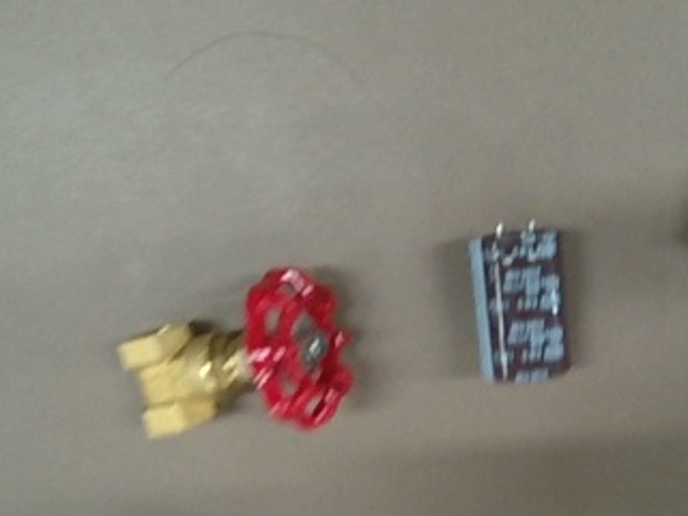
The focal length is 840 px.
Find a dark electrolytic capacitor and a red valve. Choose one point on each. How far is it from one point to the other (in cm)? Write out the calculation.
Dark electrolytic capacitor: at (517, 265), depth ≈ 25.7 cm
Red valve: at (293, 340), depth ≈ 25.2 cm
Difference across the image ≈ 7.2 cm
Depth difference = 25.7 - 25.2 = 0.5 cm
Straight-line distance = √(difference across the image² + depth difference²) = √(7.2² + 0.5²) = 7.2 cm
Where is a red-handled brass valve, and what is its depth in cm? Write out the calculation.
Pixel: (192, 366)
Edge pixels: (144, 402), (343, 331)
Size in the image = √((343 - 144)² + (402 - 331)²) = 211 px
Actual size ≈ 7.1 cm
Distance from the camera = focal length × actual size / size in the image = 840 × 7.1 / 211 = 28.3 cm
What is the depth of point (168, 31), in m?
0.27
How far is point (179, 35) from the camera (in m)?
0.27
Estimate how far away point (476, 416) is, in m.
0.30
